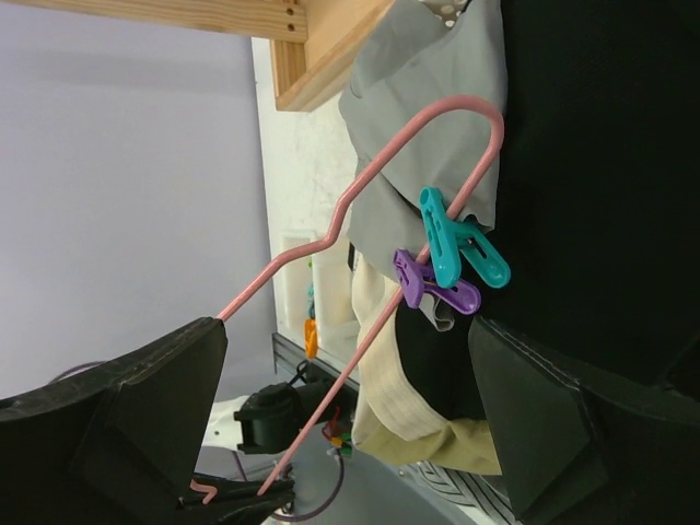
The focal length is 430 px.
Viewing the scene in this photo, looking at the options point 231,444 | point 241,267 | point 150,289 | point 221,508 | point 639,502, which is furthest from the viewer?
point 241,267

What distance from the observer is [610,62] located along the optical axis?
0.149 metres

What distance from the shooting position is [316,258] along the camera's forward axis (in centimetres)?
50.3

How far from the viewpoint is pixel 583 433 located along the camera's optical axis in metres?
0.072

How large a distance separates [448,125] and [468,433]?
149 mm

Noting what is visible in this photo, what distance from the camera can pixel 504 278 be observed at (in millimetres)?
155

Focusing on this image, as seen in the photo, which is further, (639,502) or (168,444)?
(168,444)

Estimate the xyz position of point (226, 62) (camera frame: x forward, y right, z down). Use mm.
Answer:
(848, -240, -393)

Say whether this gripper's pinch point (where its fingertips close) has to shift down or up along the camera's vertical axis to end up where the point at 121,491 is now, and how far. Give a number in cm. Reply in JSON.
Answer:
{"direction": "down", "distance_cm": 2.6}

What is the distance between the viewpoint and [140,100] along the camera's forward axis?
780mm

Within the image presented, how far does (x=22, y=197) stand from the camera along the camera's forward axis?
0.705 m

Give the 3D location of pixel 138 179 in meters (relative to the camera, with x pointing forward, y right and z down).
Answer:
(0.786, -0.385, -0.149)

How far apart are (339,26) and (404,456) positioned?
0.497 m

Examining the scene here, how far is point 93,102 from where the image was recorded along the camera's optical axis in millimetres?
745

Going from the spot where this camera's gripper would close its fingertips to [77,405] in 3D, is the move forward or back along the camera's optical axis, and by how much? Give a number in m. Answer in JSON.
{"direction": "back", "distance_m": 0.079}

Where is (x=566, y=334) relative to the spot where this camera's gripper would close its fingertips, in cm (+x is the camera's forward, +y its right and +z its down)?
(1.0, 8.4, 0.9)

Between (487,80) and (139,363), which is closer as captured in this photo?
(139,363)

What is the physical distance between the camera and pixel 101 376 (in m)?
0.088

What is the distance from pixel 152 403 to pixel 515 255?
0.464ft

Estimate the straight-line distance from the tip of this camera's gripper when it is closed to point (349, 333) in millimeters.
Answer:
391

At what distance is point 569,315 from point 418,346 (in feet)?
0.250

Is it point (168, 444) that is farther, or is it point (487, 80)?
point (487, 80)

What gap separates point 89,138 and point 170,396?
2.628 feet

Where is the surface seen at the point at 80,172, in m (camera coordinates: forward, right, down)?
(0.742, -0.466, -0.155)

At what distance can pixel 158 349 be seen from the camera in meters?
0.105

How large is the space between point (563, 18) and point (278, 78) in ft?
1.693

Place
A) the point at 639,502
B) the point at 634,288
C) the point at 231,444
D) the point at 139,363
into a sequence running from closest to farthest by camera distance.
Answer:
the point at 639,502 < the point at 139,363 < the point at 634,288 < the point at 231,444
